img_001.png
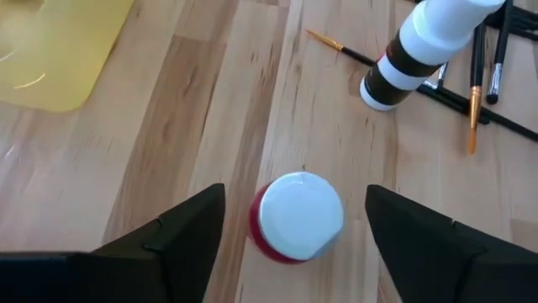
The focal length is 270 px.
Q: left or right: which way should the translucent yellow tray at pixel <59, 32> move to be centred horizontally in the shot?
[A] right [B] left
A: A
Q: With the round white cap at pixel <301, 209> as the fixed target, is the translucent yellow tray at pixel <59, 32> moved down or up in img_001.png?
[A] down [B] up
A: A
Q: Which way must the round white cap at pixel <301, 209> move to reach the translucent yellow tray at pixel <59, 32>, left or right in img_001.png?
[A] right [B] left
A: B
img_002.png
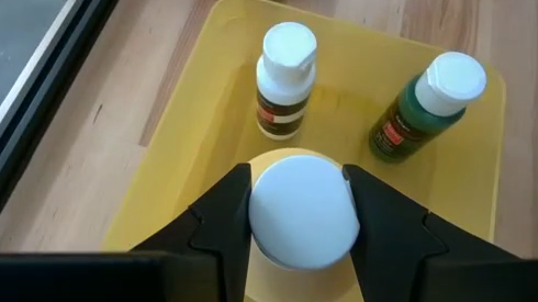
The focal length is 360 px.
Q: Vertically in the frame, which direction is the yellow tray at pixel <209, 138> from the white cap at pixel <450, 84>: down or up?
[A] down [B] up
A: A
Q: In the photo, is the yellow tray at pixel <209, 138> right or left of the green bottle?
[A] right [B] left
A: B
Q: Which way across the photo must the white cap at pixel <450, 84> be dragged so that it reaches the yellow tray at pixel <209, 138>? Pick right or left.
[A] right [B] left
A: B
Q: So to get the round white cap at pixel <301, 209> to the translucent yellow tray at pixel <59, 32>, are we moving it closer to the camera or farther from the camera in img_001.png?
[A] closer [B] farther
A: B
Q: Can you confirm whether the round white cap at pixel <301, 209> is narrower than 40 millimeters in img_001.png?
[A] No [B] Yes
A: B
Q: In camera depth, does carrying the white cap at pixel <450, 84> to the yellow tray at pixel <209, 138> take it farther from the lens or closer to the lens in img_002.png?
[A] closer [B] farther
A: B
